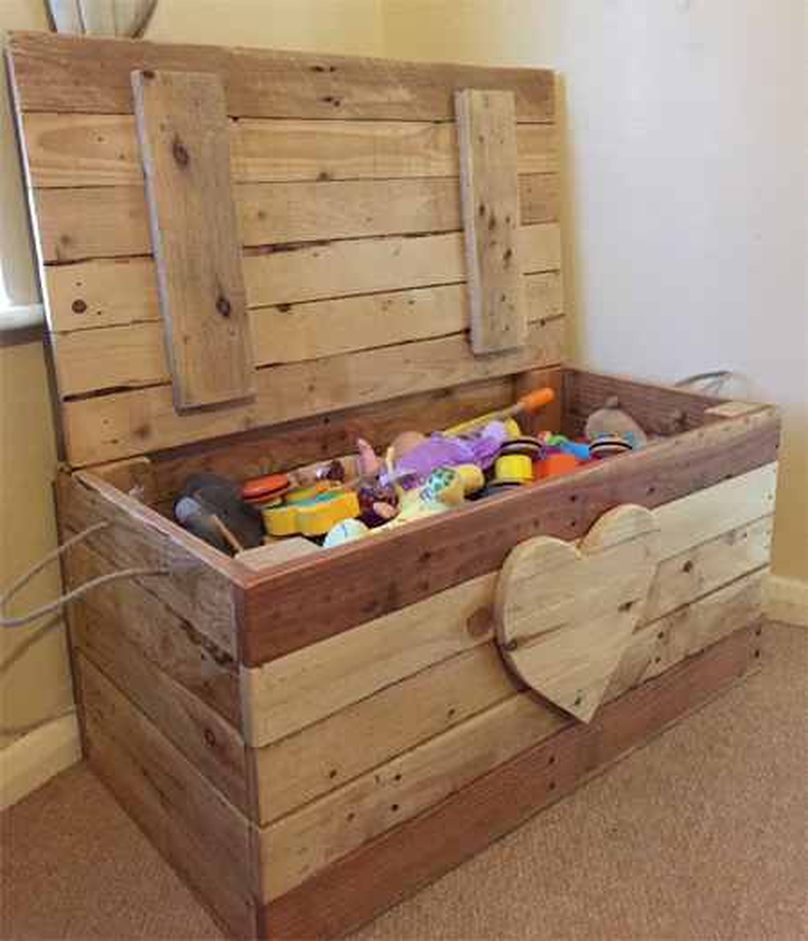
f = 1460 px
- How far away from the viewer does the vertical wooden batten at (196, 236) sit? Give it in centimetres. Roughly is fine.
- 213 centimetres
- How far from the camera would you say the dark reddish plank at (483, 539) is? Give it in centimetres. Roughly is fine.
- 200 centimetres
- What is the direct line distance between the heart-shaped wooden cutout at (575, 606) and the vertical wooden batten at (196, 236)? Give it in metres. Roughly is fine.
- 0.77 metres
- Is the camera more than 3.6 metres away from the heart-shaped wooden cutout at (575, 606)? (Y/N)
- N
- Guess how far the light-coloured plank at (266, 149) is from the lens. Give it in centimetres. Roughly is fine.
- 222 centimetres
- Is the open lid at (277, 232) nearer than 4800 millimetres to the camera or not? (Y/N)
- Y
